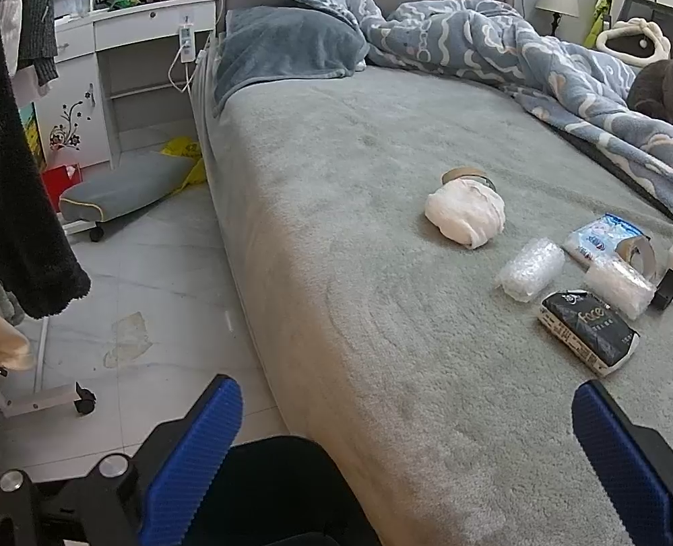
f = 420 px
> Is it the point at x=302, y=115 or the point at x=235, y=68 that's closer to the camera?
The point at x=302, y=115.
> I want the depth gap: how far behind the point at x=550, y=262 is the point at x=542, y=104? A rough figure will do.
435 millimeters.
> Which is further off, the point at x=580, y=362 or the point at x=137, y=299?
The point at x=137, y=299.
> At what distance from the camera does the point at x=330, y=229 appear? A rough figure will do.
409 millimeters.
